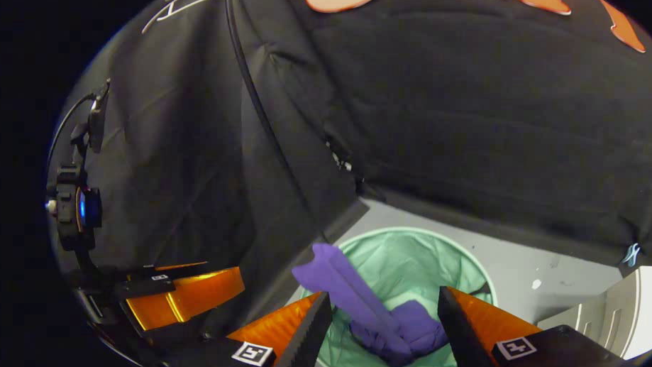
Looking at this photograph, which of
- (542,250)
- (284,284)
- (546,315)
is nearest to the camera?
(546,315)

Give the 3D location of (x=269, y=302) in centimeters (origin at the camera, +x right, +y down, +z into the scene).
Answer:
(-29.9, 60.9, 91.0)

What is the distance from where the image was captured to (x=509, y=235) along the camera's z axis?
689mm

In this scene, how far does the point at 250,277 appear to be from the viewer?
90.4cm

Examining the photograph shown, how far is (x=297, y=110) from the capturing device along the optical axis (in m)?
0.902

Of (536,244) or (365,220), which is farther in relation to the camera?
(365,220)

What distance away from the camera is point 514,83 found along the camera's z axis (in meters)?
0.397

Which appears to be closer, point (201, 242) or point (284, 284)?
point (201, 242)

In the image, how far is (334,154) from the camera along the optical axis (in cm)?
101.6

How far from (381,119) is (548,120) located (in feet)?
1.873

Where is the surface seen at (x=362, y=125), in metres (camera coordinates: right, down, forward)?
(0.135, -0.258, 0.848)

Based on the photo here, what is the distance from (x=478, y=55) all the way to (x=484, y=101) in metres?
0.159

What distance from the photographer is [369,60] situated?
2.072ft

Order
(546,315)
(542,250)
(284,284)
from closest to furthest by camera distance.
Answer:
(546,315) → (542,250) → (284,284)

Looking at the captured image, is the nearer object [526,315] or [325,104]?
[526,315]

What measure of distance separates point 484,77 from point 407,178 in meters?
0.562

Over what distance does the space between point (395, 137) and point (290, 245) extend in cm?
70.3

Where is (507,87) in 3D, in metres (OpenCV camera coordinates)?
(0.467, -0.320, 0.419)

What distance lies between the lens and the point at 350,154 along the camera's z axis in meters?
0.978

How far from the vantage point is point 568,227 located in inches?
19.24

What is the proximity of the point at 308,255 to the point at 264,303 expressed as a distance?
1.164 ft

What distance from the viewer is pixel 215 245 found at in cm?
81.1

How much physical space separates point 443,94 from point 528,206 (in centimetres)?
57.2
